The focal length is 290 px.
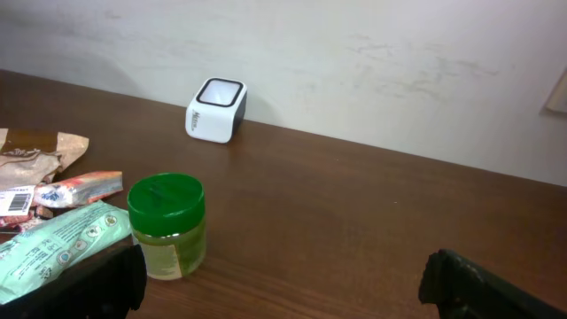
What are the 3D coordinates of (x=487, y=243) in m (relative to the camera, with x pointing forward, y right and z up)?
(0.387, 0.281, -0.115)

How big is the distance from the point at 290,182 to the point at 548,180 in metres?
0.53

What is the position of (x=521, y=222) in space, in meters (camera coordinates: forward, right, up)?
(0.439, 0.371, -0.099)

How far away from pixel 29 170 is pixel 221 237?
0.27 metres

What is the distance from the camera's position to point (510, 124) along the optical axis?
1.744ft

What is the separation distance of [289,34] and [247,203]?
1.128 feet

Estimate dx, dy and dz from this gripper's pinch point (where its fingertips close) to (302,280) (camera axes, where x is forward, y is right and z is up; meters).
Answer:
(0.205, 0.023, -0.093)

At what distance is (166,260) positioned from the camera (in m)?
0.26

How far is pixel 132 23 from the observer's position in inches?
24.25

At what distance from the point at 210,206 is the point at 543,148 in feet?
2.02

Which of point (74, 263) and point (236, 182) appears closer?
point (74, 263)

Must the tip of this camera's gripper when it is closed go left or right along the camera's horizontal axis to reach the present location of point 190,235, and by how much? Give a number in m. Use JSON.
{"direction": "left", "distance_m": 0.080}

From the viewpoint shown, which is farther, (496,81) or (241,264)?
(496,81)

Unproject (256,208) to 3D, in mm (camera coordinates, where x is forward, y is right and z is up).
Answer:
(392, -33, -68)

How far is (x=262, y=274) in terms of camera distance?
300mm

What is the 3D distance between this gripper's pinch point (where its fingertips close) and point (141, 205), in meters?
0.19

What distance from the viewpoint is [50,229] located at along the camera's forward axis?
0.26 meters

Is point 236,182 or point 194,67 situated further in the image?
point 194,67

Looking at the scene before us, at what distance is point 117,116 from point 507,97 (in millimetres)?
749

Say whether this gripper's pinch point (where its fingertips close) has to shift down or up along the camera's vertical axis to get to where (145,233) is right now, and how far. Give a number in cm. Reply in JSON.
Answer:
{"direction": "down", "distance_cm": 2.9}

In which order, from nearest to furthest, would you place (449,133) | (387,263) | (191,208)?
(191,208), (387,263), (449,133)

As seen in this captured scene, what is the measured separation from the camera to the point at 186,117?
0.53 m

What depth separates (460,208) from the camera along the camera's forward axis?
0.45 meters

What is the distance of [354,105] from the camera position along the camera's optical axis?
58.7 centimetres

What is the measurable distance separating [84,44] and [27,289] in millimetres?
629

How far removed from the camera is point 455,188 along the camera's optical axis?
50.5cm

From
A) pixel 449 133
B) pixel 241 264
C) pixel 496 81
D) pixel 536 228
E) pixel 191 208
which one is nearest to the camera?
pixel 191 208
